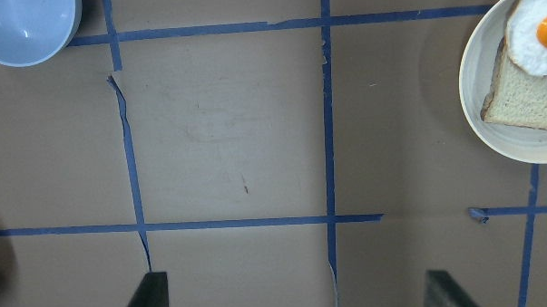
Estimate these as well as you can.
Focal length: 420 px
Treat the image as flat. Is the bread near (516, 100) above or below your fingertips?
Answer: Above
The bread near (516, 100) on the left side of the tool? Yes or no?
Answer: No
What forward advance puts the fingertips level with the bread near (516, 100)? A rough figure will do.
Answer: 30 cm
